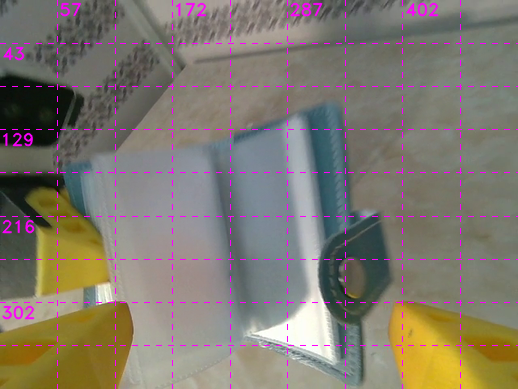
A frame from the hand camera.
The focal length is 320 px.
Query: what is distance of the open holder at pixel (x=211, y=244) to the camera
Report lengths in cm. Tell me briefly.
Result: 15.6 centimetres, roughly.
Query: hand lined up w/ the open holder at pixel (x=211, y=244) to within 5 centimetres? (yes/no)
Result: Yes
